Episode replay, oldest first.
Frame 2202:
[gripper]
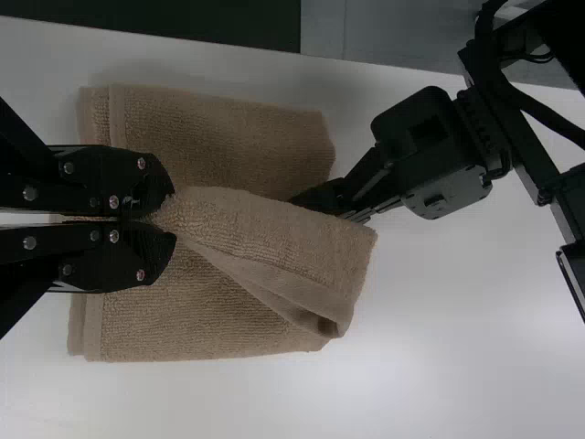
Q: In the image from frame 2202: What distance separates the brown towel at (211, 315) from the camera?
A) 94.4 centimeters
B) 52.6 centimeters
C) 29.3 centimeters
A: C) 29.3 centimeters
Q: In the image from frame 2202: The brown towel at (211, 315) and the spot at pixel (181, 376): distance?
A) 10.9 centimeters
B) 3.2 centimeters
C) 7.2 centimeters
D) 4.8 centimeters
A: C) 7.2 centimeters
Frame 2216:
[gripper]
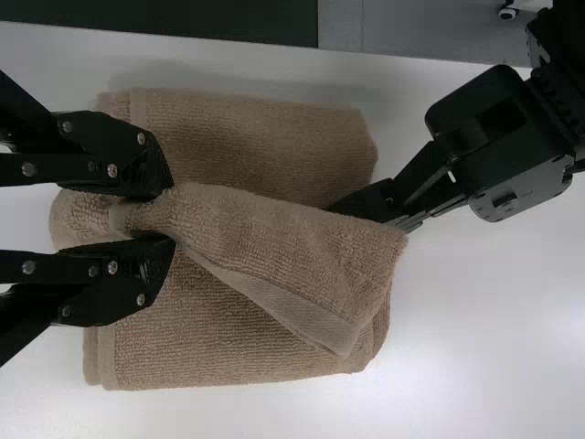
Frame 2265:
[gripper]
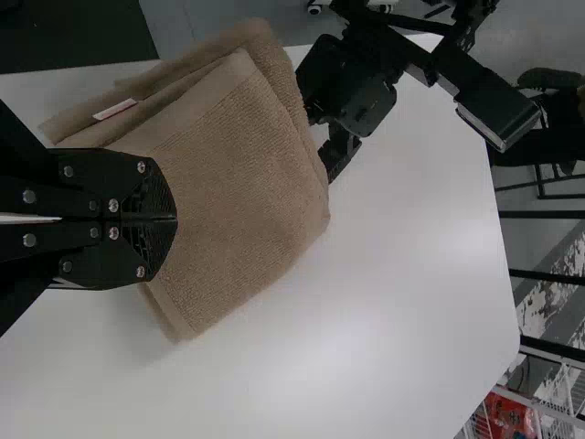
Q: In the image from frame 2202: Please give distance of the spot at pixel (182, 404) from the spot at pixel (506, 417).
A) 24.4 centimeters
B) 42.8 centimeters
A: B) 42.8 centimeters
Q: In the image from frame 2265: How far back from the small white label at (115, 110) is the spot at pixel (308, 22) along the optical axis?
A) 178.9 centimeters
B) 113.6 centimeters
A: B) 113.6 centimeters
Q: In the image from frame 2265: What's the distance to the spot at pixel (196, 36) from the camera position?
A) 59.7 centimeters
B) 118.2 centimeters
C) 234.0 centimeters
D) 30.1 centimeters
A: B) 118.2 centimeters
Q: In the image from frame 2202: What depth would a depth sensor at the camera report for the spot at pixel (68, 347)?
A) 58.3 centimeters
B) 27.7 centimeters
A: B) 27.7 centimeters
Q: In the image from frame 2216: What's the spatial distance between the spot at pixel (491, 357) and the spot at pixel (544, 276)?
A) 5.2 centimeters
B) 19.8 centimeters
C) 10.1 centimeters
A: C) 10.1 centimeters
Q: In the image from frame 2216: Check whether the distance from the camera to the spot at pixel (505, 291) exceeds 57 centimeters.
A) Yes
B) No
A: B) No
